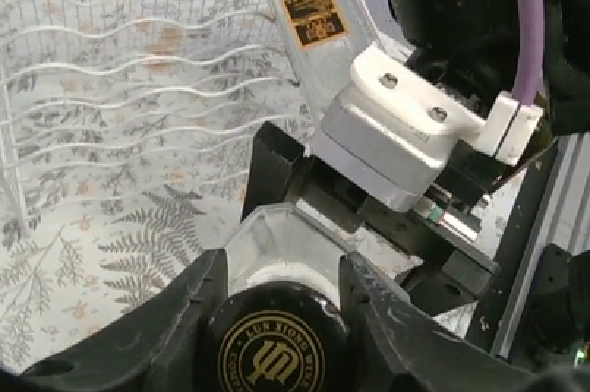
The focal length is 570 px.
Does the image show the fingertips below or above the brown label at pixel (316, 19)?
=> below
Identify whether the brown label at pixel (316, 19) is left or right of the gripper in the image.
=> right
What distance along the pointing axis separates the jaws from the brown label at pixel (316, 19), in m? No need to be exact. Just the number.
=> 0.36
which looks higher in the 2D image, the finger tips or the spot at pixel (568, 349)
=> the finger tips
